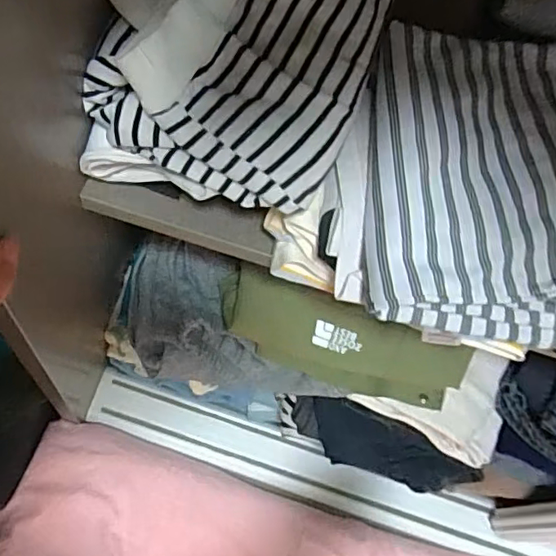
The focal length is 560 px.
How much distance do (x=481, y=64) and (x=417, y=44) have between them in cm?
5.5

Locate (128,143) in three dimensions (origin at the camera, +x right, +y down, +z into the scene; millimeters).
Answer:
(-107, -95, 369)

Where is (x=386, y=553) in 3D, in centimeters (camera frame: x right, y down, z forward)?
(12.2, 33.1, 74.2)

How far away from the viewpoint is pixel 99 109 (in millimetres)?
366

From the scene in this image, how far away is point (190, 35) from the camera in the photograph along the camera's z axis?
34.8cm

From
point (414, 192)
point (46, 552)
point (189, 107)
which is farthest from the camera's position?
point (46, 552)

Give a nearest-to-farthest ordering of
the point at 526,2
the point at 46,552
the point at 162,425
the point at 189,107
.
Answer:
the point at 189,107, the point at 526,2, the point at 46,552, the point at 162,425

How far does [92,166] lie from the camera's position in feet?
1.31

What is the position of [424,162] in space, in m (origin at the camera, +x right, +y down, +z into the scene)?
(0.095, -0.081, 0.392)

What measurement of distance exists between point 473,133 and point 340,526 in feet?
1.80

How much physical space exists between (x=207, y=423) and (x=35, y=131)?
1.677 feet

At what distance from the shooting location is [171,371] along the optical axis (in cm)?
62.4

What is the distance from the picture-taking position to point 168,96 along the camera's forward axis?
1.117ft

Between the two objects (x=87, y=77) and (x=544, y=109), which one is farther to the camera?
(x=544, y=109)

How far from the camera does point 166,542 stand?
0.69 meters

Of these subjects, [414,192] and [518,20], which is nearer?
[414,192]

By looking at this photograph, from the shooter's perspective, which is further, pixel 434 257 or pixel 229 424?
pixel 229 424

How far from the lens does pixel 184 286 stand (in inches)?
23.20

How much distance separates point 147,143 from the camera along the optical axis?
0.36 meters

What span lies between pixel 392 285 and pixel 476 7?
0.24 metres

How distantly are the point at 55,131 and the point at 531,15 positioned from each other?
36.8cm

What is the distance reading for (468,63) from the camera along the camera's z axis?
421 mm

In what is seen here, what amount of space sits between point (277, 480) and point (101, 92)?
572mm
